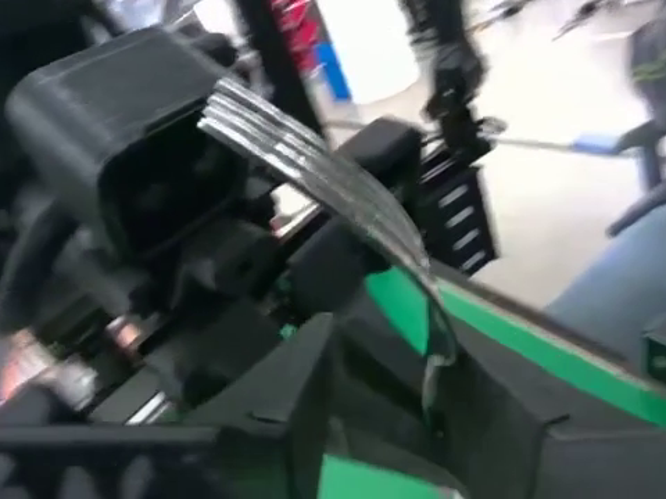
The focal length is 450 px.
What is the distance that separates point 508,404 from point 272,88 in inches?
21.13

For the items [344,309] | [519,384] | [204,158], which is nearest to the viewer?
[519,384]

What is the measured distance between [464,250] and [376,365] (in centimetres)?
66.1

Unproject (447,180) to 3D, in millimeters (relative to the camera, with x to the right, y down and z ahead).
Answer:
(185, -111, 723)

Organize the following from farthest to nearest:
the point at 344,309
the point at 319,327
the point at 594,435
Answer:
the point at 344,309 > the point at 319,327 > the point at 594,435

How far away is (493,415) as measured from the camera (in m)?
0.071

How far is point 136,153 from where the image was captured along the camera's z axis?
0.117 m

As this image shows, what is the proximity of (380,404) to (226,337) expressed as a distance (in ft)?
0.185

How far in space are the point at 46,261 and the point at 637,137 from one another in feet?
2.743

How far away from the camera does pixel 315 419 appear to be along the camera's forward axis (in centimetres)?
7.7

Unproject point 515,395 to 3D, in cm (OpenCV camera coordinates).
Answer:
(2.7, 2.1, 6.5)

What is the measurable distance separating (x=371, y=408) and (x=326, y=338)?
6.6 centimetres

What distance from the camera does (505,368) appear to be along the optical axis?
0.242ft

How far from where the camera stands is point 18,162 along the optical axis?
0.166 metres

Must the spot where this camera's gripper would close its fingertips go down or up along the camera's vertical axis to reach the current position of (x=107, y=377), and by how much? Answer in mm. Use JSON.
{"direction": "down", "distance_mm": 130}

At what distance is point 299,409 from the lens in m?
0.063

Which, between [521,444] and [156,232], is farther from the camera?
[156,232]

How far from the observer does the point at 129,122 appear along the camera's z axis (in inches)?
4.68

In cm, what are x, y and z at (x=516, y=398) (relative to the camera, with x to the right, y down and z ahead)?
(2.7, 2.2, 6.4)

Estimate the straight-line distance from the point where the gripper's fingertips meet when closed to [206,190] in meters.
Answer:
0.070

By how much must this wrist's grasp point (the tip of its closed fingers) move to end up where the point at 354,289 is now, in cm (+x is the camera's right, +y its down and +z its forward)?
(-0.3, -0.4, 7.9)

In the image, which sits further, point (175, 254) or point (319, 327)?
point (175, 254)

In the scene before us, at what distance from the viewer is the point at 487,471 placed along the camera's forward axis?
2.90 inches

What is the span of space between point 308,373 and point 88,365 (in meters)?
0.537

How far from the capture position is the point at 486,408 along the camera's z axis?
0.073 m

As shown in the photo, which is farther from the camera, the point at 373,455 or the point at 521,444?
the point at 373,455

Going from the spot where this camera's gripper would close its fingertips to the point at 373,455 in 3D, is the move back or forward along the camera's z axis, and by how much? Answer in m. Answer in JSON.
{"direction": "forward", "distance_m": 0.033}
